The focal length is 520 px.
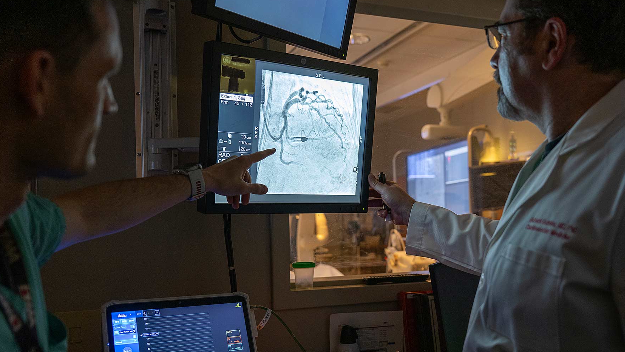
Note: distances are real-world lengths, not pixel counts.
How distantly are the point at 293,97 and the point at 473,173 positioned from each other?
131 cm

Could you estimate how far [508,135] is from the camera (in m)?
3.00

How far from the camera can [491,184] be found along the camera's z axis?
7.57 ft

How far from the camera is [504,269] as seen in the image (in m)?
1.05

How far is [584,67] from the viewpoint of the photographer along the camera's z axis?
3.61ft

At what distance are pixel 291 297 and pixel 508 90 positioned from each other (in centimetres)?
99

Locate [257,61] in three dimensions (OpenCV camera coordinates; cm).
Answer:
(-15, -31, 138)

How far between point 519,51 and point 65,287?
1.44 meters

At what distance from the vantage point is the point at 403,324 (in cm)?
188

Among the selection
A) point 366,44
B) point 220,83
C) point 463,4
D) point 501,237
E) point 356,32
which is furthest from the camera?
point 366,44

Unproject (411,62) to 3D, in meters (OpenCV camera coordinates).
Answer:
(0.52, -0.60, 2.68)

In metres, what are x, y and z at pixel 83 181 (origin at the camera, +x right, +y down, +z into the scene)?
(-0.70, 0.02, 1.62)

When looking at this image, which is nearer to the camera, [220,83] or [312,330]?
[220,83]

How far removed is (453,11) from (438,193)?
0.97 meters

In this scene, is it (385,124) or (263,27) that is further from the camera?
(385,124)

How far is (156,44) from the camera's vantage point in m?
1.53

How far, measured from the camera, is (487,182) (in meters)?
2.32

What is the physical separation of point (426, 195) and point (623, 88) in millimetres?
1484

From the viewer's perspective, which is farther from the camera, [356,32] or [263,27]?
[356,32]

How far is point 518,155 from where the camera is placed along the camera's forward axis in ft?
10.4

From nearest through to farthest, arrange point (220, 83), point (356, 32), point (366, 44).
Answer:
point (220, 83)
point (356, 32)
point (366, 44)

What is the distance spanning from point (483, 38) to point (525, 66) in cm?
117

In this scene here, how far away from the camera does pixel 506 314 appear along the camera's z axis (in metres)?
1.02
